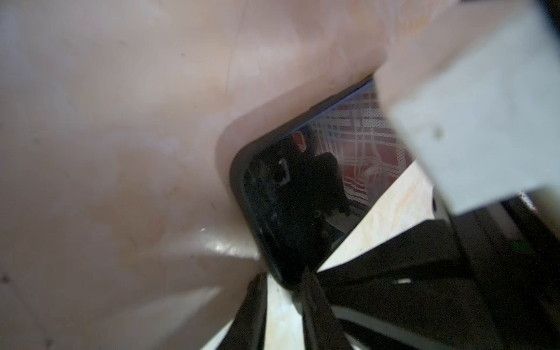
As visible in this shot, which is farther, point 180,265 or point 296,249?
point 296,249

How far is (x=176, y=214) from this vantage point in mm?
70

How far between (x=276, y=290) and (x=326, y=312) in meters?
0.044

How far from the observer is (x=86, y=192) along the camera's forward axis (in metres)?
0.055

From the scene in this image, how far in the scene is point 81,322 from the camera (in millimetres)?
58

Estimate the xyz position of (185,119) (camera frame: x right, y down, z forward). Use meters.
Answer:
(-0.034, -0.017, 0.067)

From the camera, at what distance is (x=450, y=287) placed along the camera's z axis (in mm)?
69

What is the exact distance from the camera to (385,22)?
0.134 m

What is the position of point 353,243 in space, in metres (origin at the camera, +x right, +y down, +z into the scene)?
(0.053, 0.050, 0.150)

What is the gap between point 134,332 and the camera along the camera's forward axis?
0.067 metres

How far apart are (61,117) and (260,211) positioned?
63 millimetres

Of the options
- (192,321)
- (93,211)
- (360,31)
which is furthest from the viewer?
(360,31)

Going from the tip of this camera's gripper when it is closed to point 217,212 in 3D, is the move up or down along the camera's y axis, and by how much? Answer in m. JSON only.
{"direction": "up", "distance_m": 0.036}

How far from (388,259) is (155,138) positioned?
0.103 meters

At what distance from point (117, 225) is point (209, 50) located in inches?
2.40

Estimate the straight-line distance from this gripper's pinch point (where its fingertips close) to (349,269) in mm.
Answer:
34

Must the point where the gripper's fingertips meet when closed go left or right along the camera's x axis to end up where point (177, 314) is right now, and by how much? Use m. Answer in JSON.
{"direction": "left", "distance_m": 0.040}

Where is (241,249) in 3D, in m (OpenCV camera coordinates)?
(-0.019, 0.032, 0.088)

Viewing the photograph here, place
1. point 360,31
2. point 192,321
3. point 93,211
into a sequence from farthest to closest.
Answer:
point 360,31, point 192,321, point 93,211

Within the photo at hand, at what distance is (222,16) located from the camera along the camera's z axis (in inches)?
2.72

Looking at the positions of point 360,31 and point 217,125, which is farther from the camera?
point 360,31

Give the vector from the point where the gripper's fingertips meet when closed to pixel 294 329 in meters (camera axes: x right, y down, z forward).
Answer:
(0.007, 0.038, 0.026)

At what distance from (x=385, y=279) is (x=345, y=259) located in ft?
0.197

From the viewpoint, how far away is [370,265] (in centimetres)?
9.1

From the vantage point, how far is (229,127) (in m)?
0.077

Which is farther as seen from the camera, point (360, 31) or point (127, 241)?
point (360, 31)

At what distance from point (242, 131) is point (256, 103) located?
1.3 centimetres
